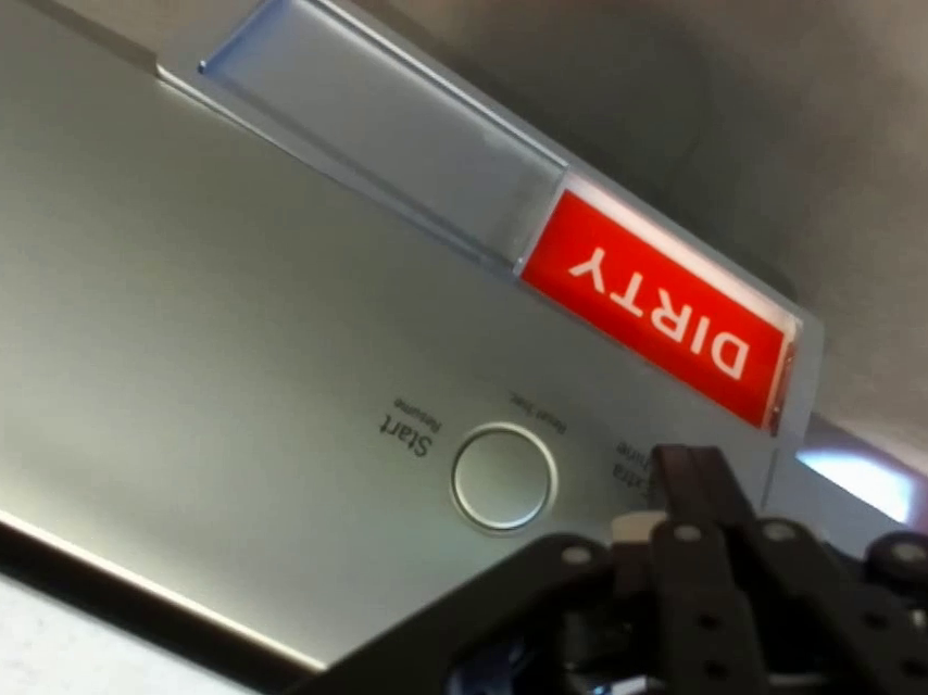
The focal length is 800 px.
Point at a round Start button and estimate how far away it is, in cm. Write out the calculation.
Pixel: (502, 477)
Edge pixels: (504, 422), (504, 532)
Size in the image = 532 - 422 = 110 px
True size ~ 2.3 cm
Distance = focal length * true size / size in the image = 800 * 2.3 / 110 = 16.7 cm
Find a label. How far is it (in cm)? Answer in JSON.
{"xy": [656, 304], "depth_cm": 21.0}
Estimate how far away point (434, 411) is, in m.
0.165
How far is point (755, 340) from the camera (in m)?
0.221
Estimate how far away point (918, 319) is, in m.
0.934
